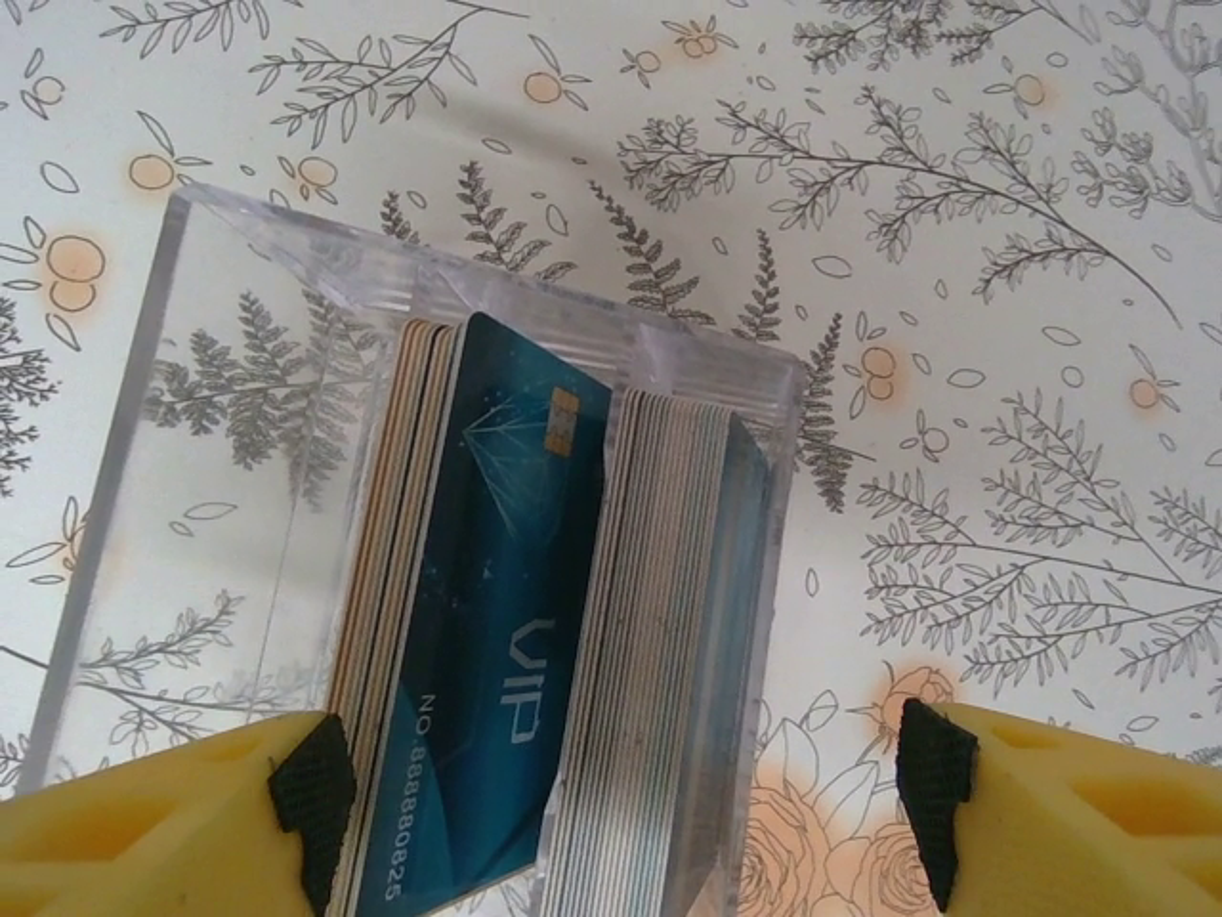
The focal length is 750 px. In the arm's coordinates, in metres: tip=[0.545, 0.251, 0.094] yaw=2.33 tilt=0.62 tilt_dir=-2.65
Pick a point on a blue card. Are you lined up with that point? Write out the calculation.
Blue card: pixel (493, 631)
Going straight down, the gripper lands at: (604, 718)
Error right in the picture ≈ -0.016 m
Error up in the picture ≈ 0.014 m
Picture right, in the arm's axes = (cos(yaw), sin(yaw)) = (cos(2.33), sin(2.33)) = (-0.688, 0.725)
Picture up, in the arm's axes = (-sin(yaw), cos(yaw)) = (-0.725, -0.688)
Move = error right · picture right + error up · picture up = -0.016 · (-0.688, 0.725) + 0.014 · (-0.725, -0.688) = (0.001, -0.021) m
Target = tip + move = (0.545, 0.251) + (0.001, -0.021) = (0.546, 0.230) m
Length of the move = √(0.001² + (-0.021)²) = 0.021 m
Lined up (within 0.02 m)? 0.021 ≥ 0.02, so no
